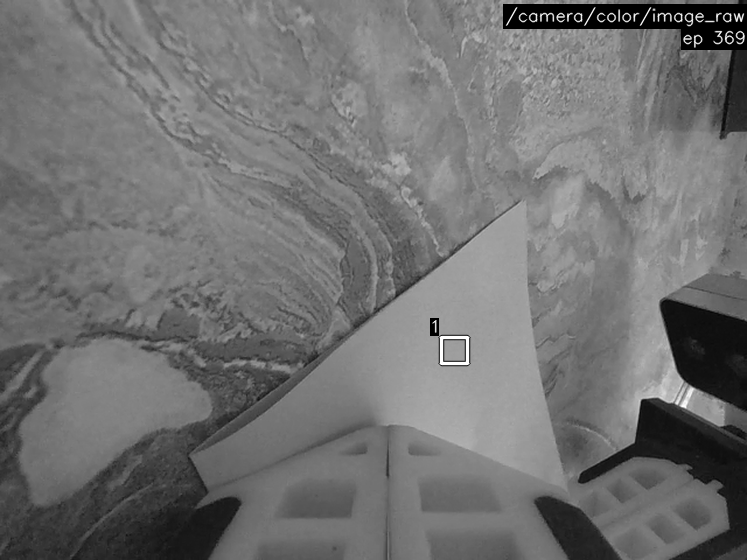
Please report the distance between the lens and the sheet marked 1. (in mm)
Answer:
Approximately 112 mm.
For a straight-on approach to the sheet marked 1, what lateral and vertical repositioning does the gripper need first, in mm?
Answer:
Correction is 17 mm to the right and 8 mm up.
